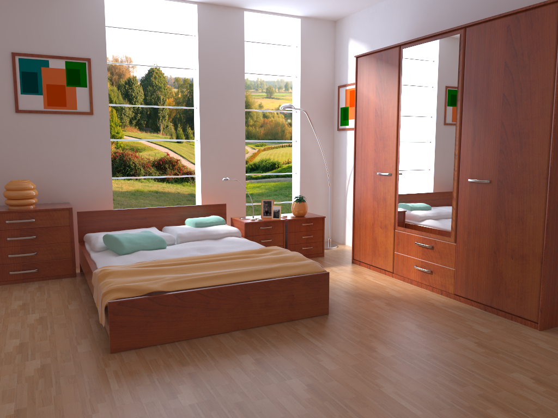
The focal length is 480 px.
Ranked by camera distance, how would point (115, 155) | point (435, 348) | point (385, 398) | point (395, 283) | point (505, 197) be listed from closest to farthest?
1. point (385, 398)
2. point (435, 348)
3. point (505, 197)
4. point (395, 283)
5. point (115, 155)

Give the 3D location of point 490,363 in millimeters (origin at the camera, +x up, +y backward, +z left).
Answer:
(-818, -2549, -1116)

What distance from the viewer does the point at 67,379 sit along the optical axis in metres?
2.38

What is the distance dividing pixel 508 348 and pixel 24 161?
13.5ft

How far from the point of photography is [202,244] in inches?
164

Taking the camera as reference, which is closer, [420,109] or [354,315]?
[354,315]

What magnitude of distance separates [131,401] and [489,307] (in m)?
2.42

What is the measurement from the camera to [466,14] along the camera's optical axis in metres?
3.94

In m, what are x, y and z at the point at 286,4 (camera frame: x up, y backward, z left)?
(2.10, -4.96, -0.08)

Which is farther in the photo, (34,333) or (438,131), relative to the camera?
(438,131)

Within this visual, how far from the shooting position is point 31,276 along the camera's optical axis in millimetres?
4101

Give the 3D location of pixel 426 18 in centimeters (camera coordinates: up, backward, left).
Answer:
(171, -434, -132)

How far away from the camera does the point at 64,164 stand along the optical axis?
14.7 ft

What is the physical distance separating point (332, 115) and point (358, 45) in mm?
856

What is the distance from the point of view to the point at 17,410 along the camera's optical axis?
209cm

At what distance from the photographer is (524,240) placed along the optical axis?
10.1 feet

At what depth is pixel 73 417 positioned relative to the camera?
2041 millimetres

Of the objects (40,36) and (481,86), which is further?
(40,36)

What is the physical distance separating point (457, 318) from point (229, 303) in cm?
153

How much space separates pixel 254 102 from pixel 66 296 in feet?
14.4

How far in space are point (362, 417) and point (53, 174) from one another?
3632mm

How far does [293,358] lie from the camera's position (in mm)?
2614

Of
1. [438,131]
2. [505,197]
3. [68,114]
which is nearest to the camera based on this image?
[505,197]
